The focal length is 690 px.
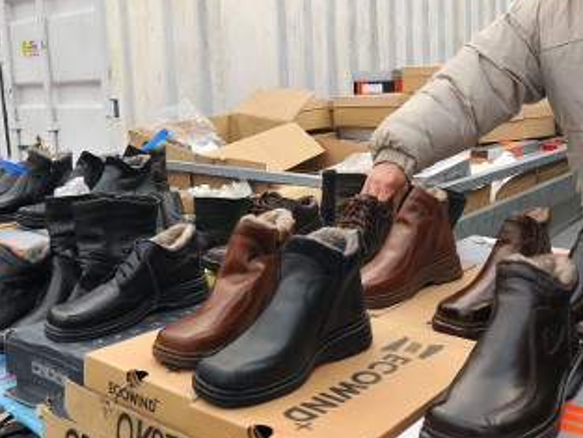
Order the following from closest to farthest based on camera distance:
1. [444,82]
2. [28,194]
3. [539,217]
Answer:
[539,217] < [444,82] < [28,194]

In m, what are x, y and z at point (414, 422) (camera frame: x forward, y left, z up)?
(1.10, -0.20, -0.32)

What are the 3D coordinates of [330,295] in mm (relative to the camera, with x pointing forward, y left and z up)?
(1263, -74, -137)

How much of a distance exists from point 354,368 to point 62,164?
6.99 feet

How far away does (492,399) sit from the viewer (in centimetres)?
95

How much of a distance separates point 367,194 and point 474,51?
0.61 meters

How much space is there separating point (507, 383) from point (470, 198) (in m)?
1.96

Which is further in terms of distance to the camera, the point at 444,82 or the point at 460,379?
the point at 444,82

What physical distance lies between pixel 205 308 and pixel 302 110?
2711 millimetres

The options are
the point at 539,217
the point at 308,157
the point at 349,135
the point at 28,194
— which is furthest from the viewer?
the point at 349,135

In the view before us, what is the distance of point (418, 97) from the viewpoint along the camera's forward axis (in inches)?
74.1

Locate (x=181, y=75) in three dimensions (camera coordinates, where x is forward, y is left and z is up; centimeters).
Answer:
(430, 67, 89)

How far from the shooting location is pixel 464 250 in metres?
2.11

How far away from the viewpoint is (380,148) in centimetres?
181

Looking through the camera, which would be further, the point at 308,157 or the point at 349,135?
the point at 349,135

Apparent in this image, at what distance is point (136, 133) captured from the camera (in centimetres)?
377

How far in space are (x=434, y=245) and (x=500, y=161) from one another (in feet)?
5.63

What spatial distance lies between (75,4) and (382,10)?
2371 millimetres

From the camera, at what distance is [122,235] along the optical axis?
1.91 meters

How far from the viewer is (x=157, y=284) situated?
5.76 feet

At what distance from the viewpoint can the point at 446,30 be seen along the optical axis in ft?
20.4

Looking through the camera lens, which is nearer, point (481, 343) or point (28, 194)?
point (481, 343)

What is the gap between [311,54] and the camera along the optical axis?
501cm
